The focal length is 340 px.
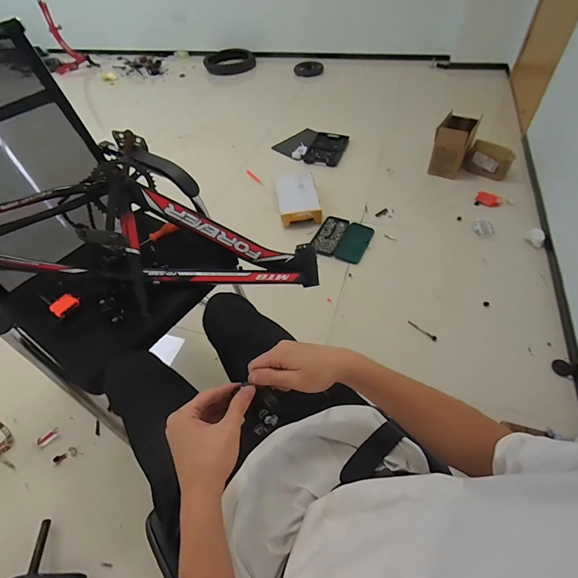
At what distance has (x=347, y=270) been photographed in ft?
4.745

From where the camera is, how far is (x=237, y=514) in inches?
17.38

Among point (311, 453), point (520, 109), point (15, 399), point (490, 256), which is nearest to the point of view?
point (311, 453)

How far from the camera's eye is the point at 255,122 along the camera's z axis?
7.740 feet

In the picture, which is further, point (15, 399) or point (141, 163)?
point (15, 399)

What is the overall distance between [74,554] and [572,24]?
2.572 meters

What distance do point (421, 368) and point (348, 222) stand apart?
74.0cm

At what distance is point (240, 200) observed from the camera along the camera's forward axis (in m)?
1.839

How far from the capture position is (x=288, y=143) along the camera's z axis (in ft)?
6.881

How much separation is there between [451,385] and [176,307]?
0.947 m

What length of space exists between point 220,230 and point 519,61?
224.6 cm

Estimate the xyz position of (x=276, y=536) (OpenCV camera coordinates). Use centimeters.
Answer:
(-1.3, 26.6, 36.6)

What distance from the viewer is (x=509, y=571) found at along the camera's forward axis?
0.732ft

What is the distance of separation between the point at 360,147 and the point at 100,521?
203.8 cm

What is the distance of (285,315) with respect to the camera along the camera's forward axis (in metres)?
1.330

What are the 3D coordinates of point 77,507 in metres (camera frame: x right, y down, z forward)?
(-0.585, 0.604, 0.943)

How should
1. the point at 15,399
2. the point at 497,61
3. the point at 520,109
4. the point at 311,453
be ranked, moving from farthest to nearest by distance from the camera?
1. the point at 497,61
2. the point at 520,109
3. the point at 15,399
4. the point at 311,453

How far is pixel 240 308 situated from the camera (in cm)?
74.7

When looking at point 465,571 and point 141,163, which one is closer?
point 465,571

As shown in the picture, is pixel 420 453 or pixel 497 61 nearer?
pixel 420 453

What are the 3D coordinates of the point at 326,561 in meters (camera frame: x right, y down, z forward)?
(0.035, 0.253, 0.317)

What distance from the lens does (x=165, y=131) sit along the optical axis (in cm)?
252.3

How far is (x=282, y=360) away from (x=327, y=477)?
0.470 feet
